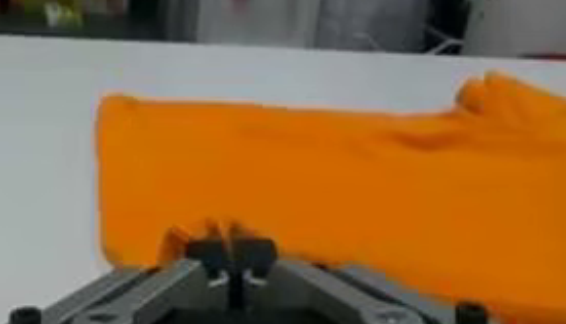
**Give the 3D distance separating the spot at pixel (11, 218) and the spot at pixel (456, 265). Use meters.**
0.267 m

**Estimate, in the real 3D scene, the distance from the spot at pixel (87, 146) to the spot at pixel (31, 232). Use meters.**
0.107 m

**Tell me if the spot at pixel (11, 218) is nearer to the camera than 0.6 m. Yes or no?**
yes

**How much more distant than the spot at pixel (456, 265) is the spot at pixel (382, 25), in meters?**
1.688 m

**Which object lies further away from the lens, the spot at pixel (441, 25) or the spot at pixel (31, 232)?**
the spot at pixel (441, 25)

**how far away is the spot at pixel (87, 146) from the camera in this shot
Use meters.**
0.482 m

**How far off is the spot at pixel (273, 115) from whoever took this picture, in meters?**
0.552 m

